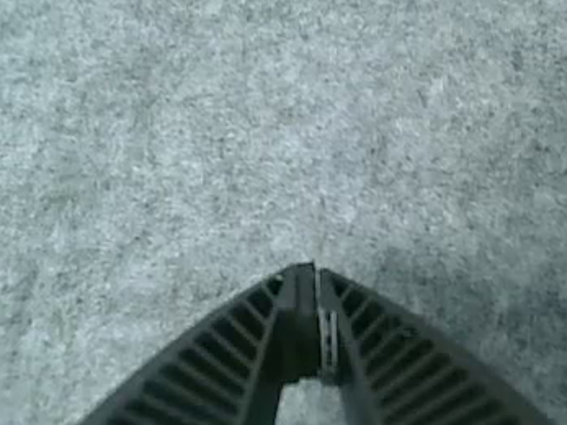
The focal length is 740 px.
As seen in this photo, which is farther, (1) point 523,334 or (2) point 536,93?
(2) point 536,93

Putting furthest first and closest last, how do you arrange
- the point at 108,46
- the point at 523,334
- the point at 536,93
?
1. the point at 108,46
2. the point at 536,93
3. the point at 523,334

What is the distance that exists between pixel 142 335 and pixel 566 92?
0.397 ft

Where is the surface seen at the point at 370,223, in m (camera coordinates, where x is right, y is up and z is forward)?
(0.021, -0.003, 0.179)

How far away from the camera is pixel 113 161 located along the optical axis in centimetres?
19.3

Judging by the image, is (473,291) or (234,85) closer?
(473,291)

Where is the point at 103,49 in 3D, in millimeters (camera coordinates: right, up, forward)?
(-49, 45, 206)

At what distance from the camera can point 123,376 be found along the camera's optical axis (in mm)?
173

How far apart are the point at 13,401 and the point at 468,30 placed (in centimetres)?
14.4

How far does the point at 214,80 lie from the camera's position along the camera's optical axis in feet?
0.652

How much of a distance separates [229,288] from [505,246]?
0.217 feet

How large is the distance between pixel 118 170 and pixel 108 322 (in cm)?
3.8

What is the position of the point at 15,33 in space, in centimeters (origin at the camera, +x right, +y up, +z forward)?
(-7.4, 5.0, 21.2)

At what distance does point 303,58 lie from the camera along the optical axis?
198 mm

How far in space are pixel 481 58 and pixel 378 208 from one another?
52 millimetres

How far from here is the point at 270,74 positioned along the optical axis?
197 millimetres

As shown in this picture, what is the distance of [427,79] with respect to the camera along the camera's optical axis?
0.627 ft

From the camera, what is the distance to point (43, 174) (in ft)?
0.638

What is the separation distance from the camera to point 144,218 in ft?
0.612

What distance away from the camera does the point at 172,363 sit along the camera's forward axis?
0.340 ft

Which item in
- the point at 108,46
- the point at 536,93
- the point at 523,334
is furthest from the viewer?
the point at 108,46

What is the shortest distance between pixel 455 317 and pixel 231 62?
0.295 feet

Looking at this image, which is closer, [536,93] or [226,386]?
[226,386]
